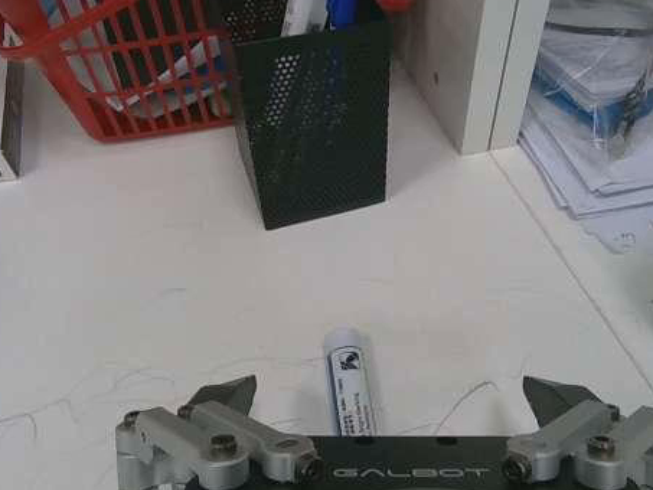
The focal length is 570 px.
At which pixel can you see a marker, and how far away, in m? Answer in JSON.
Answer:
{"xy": [349, 389], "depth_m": 0.229}

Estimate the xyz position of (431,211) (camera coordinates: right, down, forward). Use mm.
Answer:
(61, -19, 321)

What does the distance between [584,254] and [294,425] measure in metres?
0.176

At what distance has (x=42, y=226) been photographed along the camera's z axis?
12.96 inches

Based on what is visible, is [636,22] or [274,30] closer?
[274,30]

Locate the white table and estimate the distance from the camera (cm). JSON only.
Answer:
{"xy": [81, 327], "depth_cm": 27.9}

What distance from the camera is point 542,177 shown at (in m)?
0.335

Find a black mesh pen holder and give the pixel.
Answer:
(313, 95)

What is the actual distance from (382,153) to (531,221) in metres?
0.093

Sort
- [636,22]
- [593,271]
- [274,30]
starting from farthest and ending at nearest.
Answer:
[636,22] > [274,30] > [593,271]

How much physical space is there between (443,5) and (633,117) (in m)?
0.135

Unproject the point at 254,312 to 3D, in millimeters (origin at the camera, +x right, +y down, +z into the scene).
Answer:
(-35, 33, 280)

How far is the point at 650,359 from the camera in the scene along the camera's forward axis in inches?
9.76

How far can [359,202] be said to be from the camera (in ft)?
1.056

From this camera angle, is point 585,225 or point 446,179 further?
point 446,179

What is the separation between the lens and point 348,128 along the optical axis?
0.285 meters

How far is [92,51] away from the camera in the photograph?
1.043ft

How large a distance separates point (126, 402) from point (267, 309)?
0.076 meters

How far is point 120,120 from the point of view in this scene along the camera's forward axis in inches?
14.39

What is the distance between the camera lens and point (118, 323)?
0.919ft
